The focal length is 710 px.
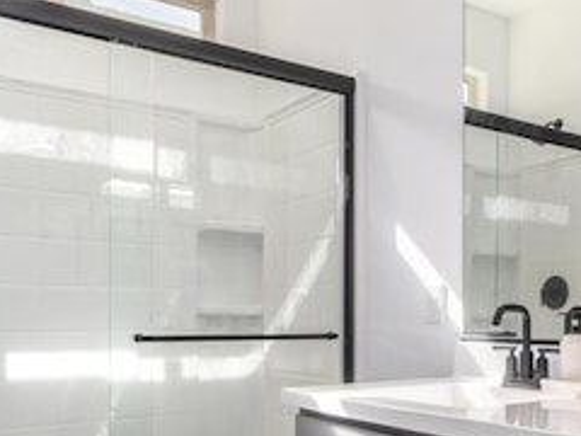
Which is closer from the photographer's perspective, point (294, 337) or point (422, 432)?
point (422, 432)

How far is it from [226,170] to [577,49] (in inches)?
51.6

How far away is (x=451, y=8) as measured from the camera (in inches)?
89.7

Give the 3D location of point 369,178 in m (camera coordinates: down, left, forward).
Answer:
(-0.14, -0.30, 2.62)

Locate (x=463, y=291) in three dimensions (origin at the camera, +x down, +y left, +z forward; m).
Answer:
(0.22, -0.53, 2.11)

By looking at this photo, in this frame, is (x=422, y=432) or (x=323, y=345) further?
(x=323, y=345)

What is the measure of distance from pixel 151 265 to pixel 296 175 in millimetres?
623

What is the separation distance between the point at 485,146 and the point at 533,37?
0.33 m

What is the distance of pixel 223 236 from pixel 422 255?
730 millimetres

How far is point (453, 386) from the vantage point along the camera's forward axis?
180cm

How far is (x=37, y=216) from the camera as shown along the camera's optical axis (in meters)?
2.64

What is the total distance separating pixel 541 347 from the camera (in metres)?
1.81

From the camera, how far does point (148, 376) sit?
254cm

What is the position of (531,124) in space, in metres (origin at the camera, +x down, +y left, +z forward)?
(-0.26, -0.67, 1.93)

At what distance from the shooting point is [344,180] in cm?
267

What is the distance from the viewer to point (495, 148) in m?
2.07

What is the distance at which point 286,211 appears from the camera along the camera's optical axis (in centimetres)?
275

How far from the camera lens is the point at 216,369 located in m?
2.65

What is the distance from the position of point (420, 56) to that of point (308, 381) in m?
1.20

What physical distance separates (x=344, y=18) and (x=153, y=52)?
2.58 feet
